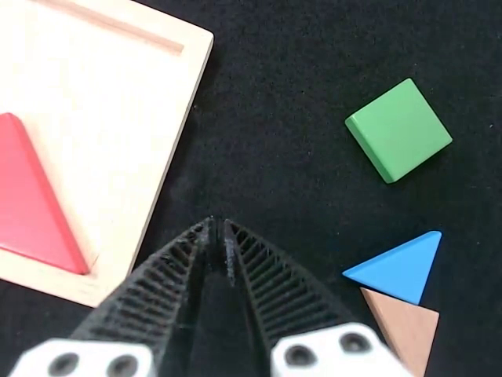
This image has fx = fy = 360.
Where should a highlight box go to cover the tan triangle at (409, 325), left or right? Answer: right
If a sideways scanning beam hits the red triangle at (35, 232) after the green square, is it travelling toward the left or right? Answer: left
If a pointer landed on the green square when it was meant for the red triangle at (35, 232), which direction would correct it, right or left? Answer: left
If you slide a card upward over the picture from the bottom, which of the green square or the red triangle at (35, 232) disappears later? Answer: the green square
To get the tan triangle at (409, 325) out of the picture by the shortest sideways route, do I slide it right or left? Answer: right
